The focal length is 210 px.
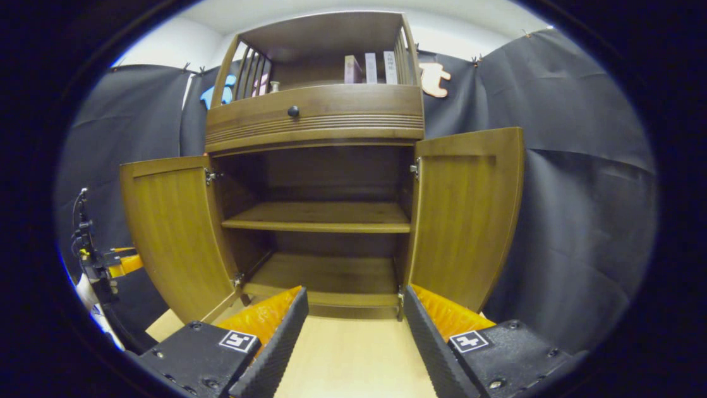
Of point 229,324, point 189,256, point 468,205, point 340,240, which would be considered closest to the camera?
point 229,324

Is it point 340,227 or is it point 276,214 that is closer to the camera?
point 340,227

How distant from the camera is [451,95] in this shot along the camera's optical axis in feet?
2.879

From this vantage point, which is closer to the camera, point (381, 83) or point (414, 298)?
point (414, 298)

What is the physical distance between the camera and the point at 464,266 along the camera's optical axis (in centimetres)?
23.8

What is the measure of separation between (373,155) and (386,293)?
56.6cm

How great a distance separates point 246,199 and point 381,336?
2.218ft

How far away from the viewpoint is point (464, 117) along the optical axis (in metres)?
0.896

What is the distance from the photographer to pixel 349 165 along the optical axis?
0.775 metres

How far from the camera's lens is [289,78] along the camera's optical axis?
721mm

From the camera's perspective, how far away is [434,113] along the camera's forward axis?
0.888m

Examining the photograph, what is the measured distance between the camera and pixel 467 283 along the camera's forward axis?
0.723ft

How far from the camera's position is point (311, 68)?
0.713 meters

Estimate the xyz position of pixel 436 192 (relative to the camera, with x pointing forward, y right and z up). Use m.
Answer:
(0.339, 0.148, 0.014)

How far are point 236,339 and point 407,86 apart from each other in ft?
1.707

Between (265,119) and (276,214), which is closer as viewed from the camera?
(265,119)

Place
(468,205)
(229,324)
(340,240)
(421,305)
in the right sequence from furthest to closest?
1. (340,240)
2. (468,205)
3. (421,305)
4. (229,324)

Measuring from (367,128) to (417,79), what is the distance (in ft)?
0.640

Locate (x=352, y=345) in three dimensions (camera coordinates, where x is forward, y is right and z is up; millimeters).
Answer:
(430, -3, -468)

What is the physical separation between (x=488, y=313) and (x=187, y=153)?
203.7cm

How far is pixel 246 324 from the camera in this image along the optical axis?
81 mm

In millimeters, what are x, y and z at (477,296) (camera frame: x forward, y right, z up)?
(190, 158, -137)

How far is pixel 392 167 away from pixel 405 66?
436 mm
